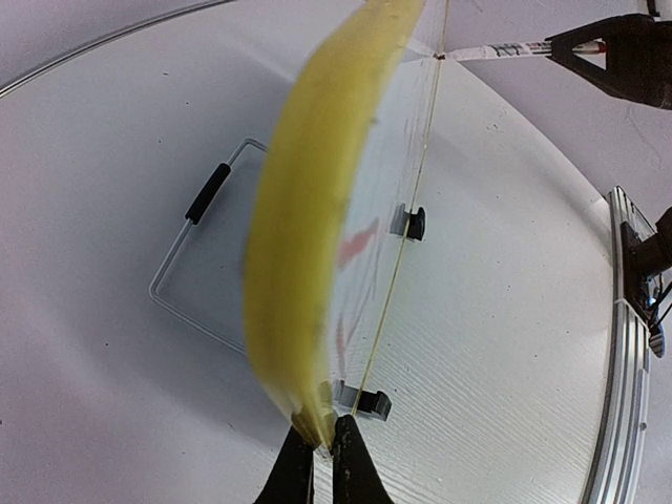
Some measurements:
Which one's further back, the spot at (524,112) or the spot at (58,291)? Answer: the spot at (524,112)
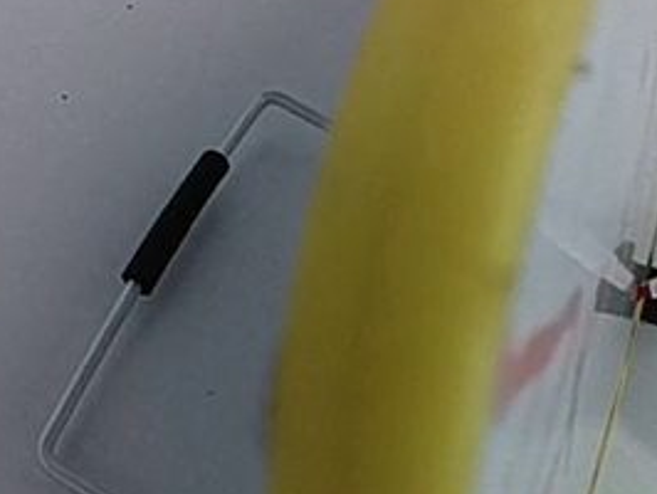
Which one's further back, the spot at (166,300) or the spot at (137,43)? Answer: the spot at (137,43)
